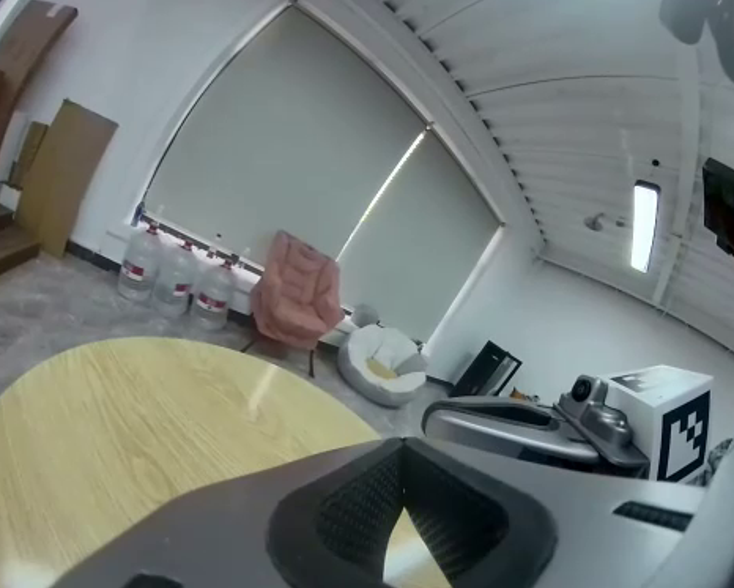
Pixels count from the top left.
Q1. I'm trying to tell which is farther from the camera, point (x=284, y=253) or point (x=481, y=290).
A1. Point (x=481, y=290).

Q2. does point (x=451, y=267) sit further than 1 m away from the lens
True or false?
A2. True.

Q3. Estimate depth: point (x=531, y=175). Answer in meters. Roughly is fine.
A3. Roughly 2.1 m.

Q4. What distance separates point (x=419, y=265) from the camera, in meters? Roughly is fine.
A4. Roughly 2.6 m.

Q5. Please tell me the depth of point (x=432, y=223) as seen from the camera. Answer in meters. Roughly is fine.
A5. Roughly 2.5 m.

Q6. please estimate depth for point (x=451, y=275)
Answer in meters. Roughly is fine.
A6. Roughly 2.8 m.

